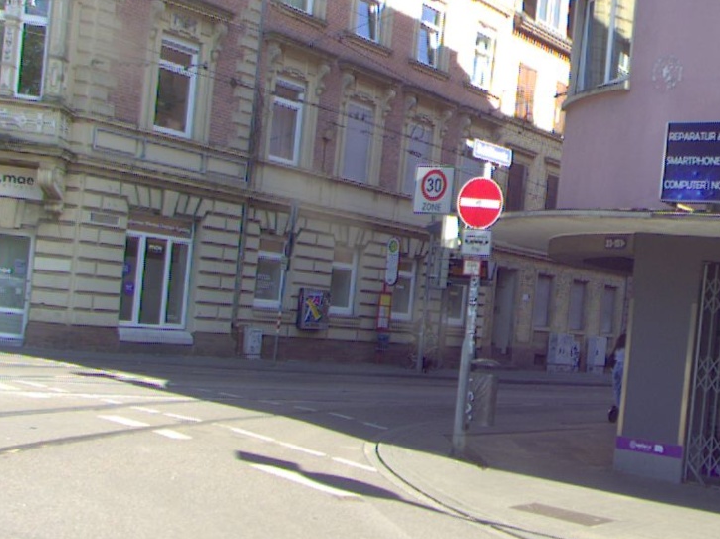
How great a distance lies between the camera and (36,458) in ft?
27.9

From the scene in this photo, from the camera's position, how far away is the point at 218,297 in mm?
24963

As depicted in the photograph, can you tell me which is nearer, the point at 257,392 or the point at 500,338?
the point at 257,392

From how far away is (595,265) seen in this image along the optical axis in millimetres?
14394

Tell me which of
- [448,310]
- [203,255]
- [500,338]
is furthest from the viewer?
[500,338]

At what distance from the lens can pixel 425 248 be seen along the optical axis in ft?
99.9

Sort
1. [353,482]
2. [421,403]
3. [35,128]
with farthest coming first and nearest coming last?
[35,128] > [421,403] > [353,482]

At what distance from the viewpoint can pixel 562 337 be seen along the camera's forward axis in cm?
3535

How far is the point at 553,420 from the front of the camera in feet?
57.7

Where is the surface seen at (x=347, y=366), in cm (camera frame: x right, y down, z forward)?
(-28, 258, 2733)

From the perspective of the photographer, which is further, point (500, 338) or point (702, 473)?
point (500, 338)

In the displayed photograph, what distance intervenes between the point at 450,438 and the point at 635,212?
4245 millimetres

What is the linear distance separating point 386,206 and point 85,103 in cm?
949

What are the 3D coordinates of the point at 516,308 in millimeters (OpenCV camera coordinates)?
(5496, 1307, 34065)

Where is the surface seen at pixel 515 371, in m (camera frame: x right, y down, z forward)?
(5.36, 3.40, 33.58)

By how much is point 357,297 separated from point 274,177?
4471 mm

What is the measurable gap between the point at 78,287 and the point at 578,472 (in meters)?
14.1

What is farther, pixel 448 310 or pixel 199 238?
pixel 448 310

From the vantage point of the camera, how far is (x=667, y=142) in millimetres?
11428

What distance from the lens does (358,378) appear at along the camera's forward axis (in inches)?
919

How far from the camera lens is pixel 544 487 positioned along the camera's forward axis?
398 inches

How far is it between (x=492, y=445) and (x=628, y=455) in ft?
7.74

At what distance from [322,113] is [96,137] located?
6.70 meters
